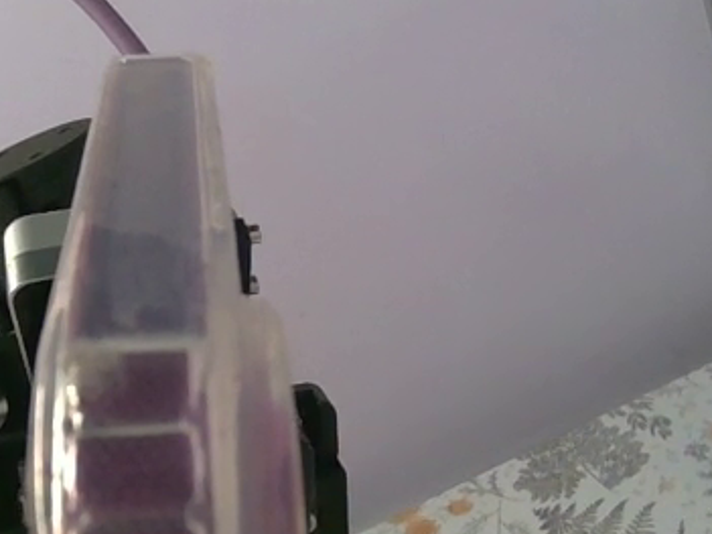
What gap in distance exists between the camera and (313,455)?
0.809 feet

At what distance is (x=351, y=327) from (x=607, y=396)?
266mm

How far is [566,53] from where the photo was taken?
768 mm

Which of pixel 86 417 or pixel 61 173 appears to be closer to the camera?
pixel 86 417

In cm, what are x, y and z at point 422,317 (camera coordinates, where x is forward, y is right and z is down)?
(80.4, 5.6, 4.7)

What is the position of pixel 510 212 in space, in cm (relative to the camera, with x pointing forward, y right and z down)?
(79.6, 12.7, -4.5)

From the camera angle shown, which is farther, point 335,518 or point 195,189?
point 335,518

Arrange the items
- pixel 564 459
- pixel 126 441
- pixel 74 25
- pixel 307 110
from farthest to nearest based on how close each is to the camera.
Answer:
pixel 564 459, pixel 307 110, pixel 74 25, pixel 126 441

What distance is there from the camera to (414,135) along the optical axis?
752mm

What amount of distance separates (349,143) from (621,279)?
0.940 ft

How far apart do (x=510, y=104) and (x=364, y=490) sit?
0.37 m

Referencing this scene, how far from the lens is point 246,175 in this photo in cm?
72.2

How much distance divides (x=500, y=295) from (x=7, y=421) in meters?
0.58

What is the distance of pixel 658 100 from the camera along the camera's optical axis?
2.630ft

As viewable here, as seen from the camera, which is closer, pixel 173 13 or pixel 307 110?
pixel 173 13

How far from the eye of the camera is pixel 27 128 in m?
0.66

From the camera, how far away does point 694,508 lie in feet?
2.23

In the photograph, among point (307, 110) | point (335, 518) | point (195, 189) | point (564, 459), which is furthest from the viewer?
point (564, 459)

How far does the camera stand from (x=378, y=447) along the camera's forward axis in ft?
2.73

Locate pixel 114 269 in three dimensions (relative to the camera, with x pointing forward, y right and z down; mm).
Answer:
(63, -18, 0)

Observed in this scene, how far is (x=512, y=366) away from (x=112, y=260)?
0.80 m

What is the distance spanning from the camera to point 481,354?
2.725ft

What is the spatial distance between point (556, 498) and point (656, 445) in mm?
90
